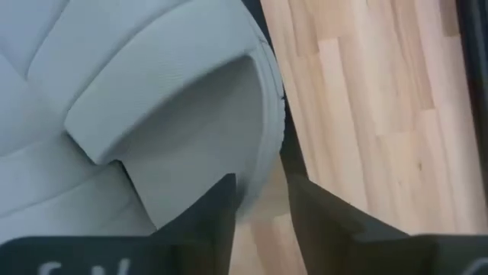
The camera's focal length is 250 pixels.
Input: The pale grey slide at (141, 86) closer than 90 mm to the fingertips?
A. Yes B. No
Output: A
